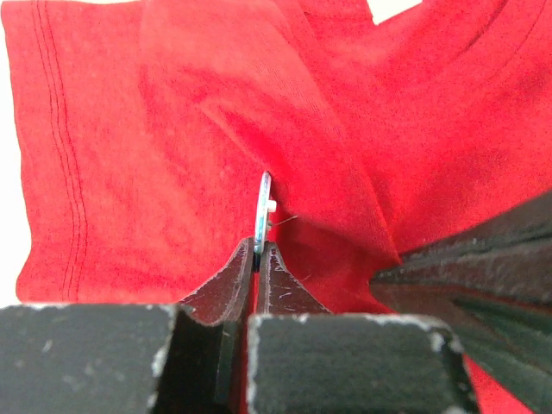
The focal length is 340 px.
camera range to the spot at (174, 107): 19 cm
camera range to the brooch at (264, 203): 12 cm
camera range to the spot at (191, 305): 8 cm
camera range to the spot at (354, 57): 18 cm
